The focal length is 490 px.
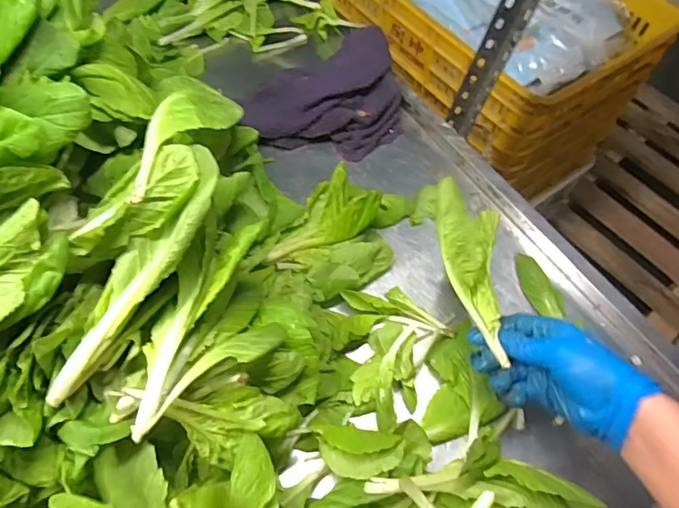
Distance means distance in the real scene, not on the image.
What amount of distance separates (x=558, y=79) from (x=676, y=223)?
94.2cm

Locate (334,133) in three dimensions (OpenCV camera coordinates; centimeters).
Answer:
(-0.7, -15.2, 62.5)

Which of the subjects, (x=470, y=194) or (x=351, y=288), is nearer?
(x=351, y=288)

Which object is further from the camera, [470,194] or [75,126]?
[470,194]

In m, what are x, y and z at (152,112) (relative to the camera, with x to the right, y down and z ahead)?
(-0.142, -0.107, 0.376)

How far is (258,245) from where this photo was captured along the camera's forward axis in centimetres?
47.8

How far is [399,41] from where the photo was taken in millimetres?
904

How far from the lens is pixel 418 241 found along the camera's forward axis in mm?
568

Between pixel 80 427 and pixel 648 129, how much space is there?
73.68 inches

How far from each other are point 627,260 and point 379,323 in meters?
1.177

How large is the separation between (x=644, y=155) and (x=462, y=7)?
1.039 m

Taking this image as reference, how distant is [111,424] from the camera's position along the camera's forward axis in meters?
0.333

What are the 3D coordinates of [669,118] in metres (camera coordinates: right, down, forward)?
(1.122, -0.461, 1.681)

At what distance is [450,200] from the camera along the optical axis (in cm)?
43.0

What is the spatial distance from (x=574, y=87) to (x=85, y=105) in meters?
0.710

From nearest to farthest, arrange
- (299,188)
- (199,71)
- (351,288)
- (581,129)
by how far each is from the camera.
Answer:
(351,288) → (299,188) → (199,71) → (581,129)

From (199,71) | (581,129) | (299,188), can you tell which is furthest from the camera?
(581,129)

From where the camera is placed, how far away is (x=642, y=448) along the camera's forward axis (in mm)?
346

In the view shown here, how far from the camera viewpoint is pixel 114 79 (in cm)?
35.6

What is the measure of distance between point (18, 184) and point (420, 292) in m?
0.383

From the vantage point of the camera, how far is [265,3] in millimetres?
755

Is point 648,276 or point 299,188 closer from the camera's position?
point 299,188

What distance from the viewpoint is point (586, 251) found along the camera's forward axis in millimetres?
1416
